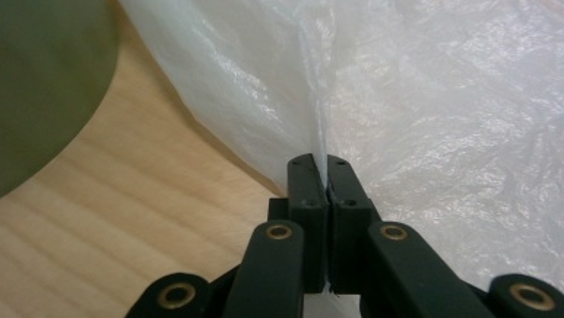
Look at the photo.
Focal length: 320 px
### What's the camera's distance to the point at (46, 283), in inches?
4.0 in

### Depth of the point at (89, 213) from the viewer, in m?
0.113 m

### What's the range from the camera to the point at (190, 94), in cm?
11.4 cm

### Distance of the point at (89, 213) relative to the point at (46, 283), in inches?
1.0 in

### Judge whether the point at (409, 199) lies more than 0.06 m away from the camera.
Yes

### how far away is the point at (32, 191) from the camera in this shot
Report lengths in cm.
11.8 cm

